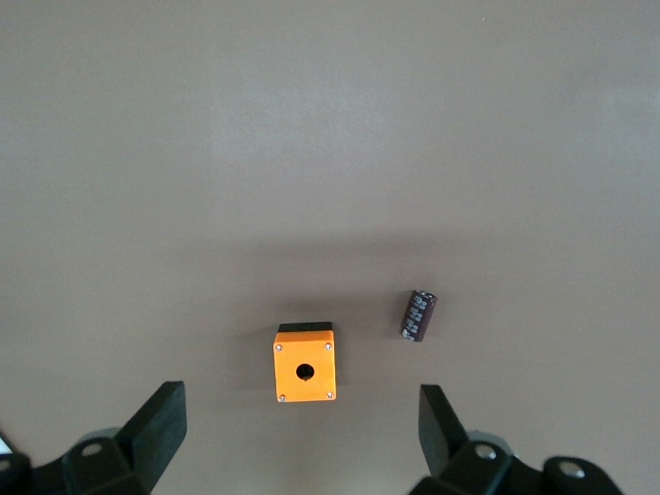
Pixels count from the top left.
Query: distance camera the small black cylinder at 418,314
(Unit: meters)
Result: roughly 0.51 m
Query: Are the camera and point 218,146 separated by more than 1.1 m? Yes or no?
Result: no
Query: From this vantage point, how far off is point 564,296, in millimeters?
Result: roughly 534 mm
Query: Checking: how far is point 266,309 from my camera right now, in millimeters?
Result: roughly 527 mm
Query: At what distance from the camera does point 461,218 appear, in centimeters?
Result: roughly 51 cm
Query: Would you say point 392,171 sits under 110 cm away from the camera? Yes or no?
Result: yes
